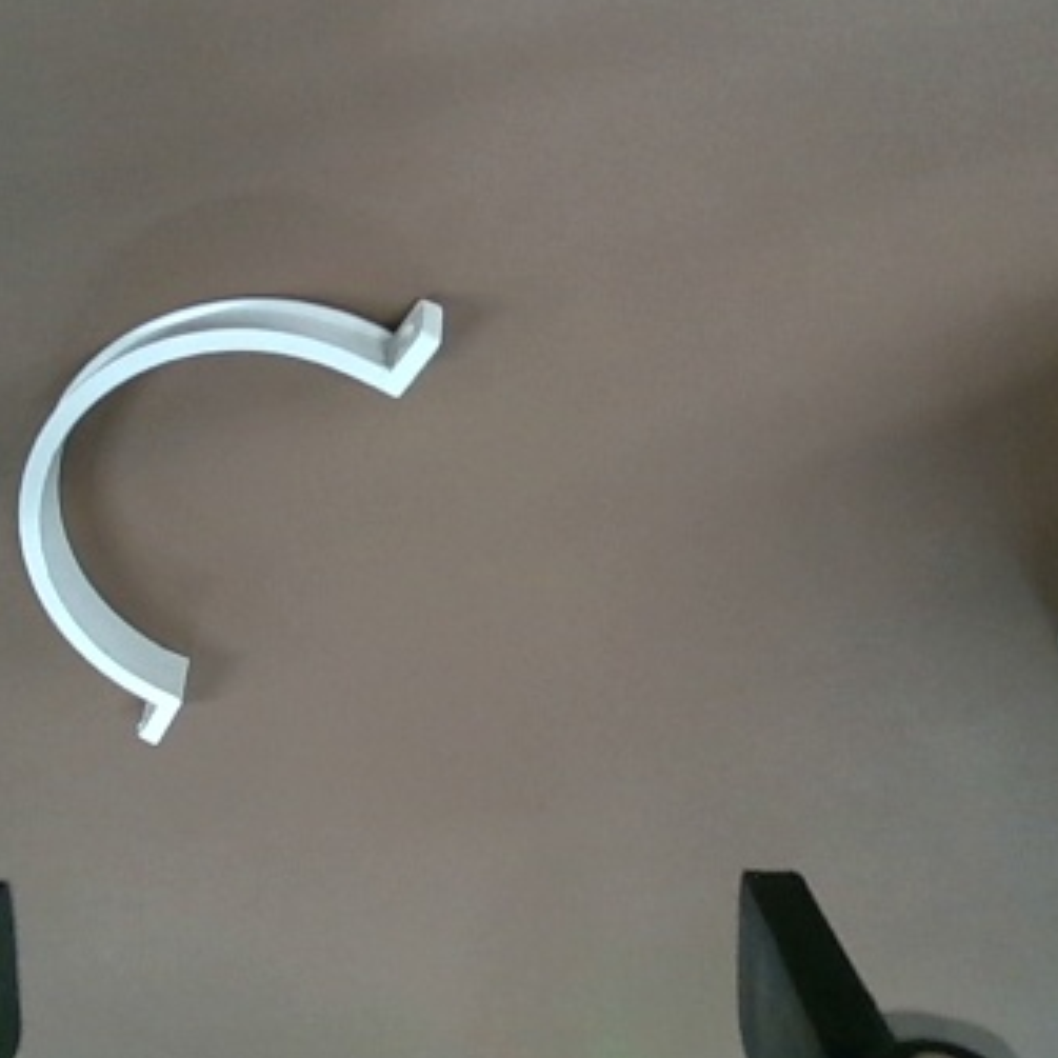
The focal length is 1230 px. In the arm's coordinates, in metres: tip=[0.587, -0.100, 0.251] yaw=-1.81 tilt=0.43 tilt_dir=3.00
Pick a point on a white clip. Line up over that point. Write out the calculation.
White clip: pixel (45, 519)
Going straight down, the gripper lands at: (387, 231)
Offset right in the image ≈ -0.120 m
Offset up in the image ≈ -0.093 m
Image right, in the arm's axes = (cos(yaw), sin(yaw)) = (cos(-1.81), sin(-1.81)) = (-0.237, -0.972)
Image up, in the arm's axes = (-sin(yaw), cos(yaw)) = (0.972, -0.237)
Move = offset right · image right + offset up · image up = -0.120 · (-0.237, -0.972) + (-0.093) · (0.972, -0.237) = (-0.062, 0.139) m
Goal = tip + move = (0.587, -0.100) + (-0.062, 0.139) = (0.525, 0.039) m
Length of the move = √((-0.062)² + 0.139²) = 0.152 m
Lined up already (within 0.02 m)? 0.152 ≥ 0.02, so no
